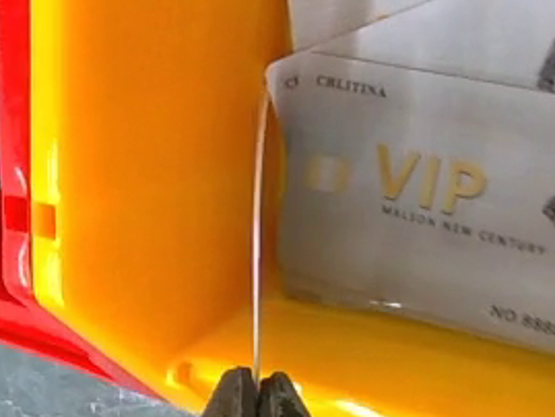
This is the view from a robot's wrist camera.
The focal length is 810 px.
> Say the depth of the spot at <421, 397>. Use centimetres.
16.4 centimeters
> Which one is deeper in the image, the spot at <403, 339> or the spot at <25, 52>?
The spot at <403, 339>
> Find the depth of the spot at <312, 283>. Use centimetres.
20.3 centimeters
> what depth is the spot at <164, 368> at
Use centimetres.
18.6 centimeters
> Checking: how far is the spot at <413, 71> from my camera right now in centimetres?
18.8 centimeters
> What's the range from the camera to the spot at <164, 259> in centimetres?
18.1 centimeters
